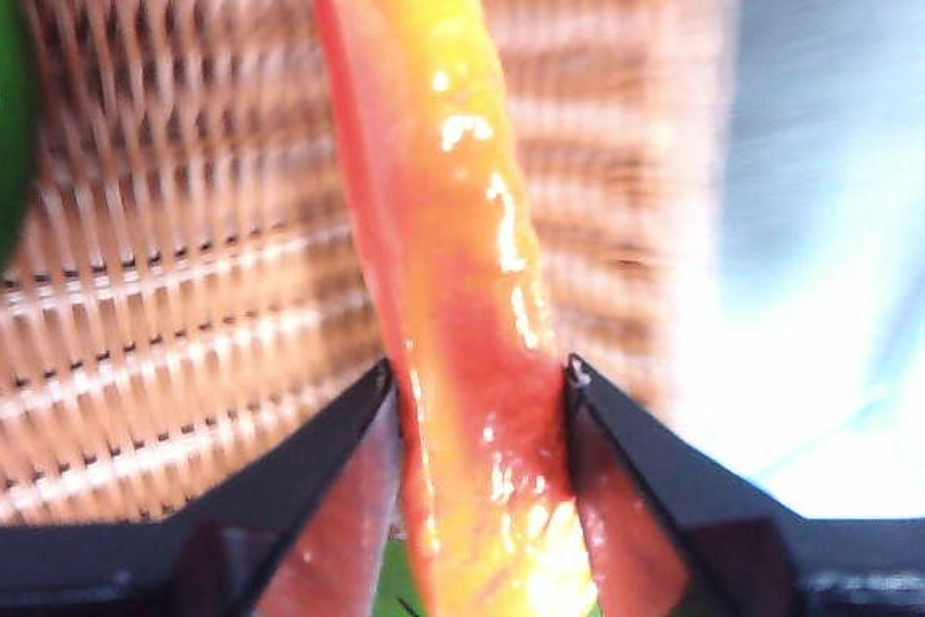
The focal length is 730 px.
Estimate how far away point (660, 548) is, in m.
0.089
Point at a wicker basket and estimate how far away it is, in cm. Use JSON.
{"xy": [179, 310], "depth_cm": 17.7}
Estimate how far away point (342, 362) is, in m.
0.206
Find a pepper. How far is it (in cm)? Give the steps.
Location: (447, 246)
Opposite edges: (356, 245), (529, 214)
Size in pixels = sqrt((529 - 356)**2 + (245 - 214)**2) = 176 px
Real size ~ 3.1 cm
Distance from the camera = focal length * real size / size in pixels = 730 * 3.1 / 176 = 12.9 cm
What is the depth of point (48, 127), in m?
0.151
